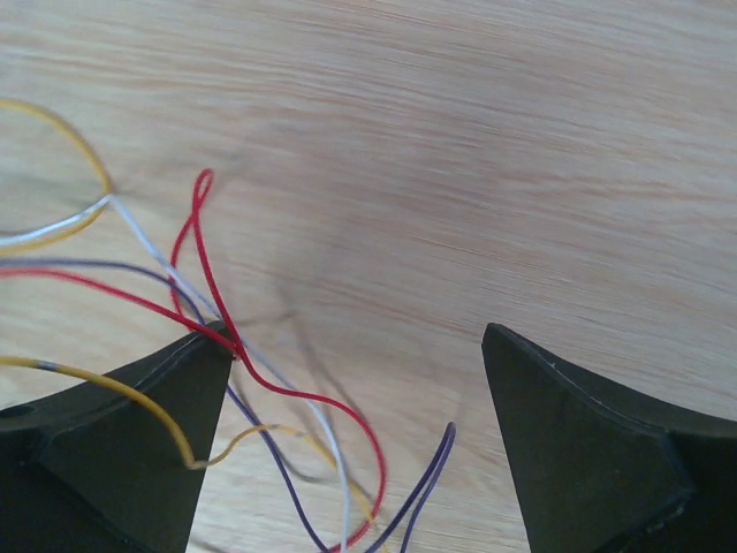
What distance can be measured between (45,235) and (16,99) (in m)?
0.05

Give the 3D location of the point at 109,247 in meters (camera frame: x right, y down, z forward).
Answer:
(-0.102, -0.013, 0.175)

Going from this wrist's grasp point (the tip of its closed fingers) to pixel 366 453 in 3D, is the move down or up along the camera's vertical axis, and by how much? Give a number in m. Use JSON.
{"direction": "down", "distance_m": 0.051}

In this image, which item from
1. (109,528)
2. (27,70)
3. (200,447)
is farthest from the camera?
(27,70)

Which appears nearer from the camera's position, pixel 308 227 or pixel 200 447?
pixel 200 447

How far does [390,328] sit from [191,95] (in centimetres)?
12.1

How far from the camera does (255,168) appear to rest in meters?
0.18

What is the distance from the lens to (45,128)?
0.17m

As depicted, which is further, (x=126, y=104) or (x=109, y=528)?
(x=126, y=104)

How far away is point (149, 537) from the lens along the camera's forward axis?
3.72 inches

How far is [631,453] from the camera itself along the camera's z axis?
6.6 centimetres

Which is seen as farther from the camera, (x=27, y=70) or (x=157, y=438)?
(x=27, y=70)

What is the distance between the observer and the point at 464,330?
0.594 ft

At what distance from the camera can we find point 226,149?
177 mm

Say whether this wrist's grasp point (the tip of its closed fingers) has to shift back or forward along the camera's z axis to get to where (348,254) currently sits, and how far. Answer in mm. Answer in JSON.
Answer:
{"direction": "forward", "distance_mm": 30}

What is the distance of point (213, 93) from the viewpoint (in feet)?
0.58

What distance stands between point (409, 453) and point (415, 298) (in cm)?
6.2

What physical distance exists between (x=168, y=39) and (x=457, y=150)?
122 millimetres

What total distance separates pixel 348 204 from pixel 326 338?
0.05 metres

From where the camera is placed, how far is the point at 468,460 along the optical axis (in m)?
0.18

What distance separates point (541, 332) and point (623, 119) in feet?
0.31

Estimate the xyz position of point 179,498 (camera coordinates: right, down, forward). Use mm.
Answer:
(-46, 53, 108)

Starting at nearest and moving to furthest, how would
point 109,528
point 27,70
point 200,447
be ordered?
1. point 109,528
2. point 200,447
3. point 27,70

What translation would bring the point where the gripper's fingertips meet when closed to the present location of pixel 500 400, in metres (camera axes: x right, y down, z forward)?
(0.044, 0.018, -0.014)

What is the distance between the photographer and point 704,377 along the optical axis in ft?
0.61

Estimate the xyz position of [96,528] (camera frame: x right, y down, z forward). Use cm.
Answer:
(-4.8, 4.3, 7.8)

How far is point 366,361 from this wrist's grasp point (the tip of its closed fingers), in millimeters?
34
